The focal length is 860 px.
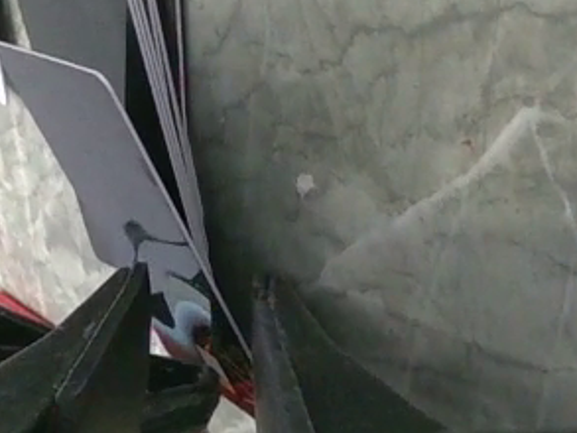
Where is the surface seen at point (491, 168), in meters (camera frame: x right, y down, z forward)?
(0.023, -0.006, 0.101)

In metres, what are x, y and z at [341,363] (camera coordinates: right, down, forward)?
(0.006, 0.017, 0.100)

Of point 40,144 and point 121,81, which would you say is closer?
point 121,81

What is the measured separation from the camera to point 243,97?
0.138 metres

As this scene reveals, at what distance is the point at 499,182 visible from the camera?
0.331ft

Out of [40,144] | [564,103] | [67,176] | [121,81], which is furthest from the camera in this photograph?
[40,144]

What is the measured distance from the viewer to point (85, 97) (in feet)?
0.577

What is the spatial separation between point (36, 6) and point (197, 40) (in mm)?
63

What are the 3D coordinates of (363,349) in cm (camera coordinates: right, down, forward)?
(1.1, 2.1, 13.7)

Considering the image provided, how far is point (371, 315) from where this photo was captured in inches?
5.18

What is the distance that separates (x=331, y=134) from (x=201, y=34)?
0.033 metres

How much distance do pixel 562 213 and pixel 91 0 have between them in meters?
0.103

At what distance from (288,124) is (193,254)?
0.136 feet

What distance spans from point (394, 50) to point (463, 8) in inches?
0.50

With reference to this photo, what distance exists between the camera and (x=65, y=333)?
4.29 inches

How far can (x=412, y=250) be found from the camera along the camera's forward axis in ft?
0.388

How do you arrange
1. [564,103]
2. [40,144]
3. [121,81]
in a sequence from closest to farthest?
[564,103], [121,81], [40,144]

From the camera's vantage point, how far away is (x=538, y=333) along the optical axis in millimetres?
105

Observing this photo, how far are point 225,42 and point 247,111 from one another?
0.012 metres

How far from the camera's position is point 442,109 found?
4.09 inches

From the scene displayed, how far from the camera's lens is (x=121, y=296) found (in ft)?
0.413
